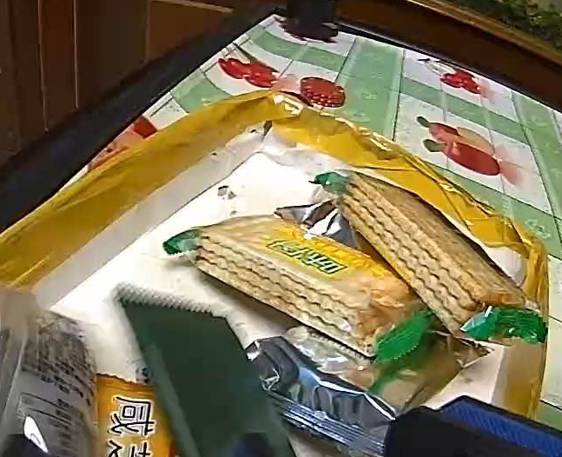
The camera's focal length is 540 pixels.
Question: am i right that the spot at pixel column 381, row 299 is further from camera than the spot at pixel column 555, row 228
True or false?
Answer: False.

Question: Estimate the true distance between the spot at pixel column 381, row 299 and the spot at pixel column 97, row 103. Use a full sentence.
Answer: The distance of the spot at pixel column 381, row 299 from the spot at pixel column 97, row 103 is about 0.252 m.

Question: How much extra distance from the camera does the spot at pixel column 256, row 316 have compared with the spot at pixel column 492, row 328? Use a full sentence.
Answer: In this image, the spot at pixel column 256, row 316 is behind the spot at pixel column 492, row 328 by roughly 0.054 m.

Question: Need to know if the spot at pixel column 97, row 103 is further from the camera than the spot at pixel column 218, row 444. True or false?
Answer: True.

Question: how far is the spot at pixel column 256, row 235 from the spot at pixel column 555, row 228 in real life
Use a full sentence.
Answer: Taking depth into account, the spot at pixel column 555, row 228 and the spot at pixel column 256, row 235 are 0.269 m apart.

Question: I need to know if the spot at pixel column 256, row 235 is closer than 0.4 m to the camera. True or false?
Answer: True.

